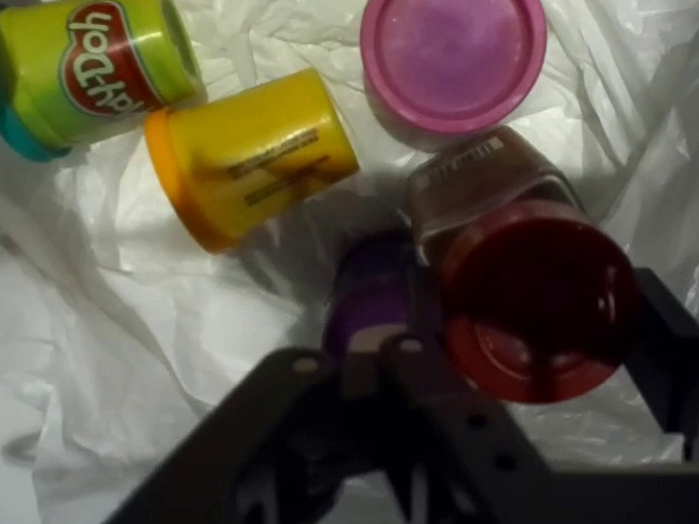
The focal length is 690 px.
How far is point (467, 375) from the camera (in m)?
0.154
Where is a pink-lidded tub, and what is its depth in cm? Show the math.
Location: (456, 41)
Edges: (360, 41), (546, 41)
Span in pixels = 546 − 360 = 186 px
True span ≈ 5.1 cm
Distance = focal length × true span / span in pixels = 690 × 5.1 / 186 = 18.9 cm
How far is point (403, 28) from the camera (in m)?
0.193
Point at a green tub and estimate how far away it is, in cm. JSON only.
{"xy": [80, 63], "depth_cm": 20.5}
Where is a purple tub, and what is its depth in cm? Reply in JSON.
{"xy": [374, 302], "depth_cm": 21.2}
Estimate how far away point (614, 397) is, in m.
0.239
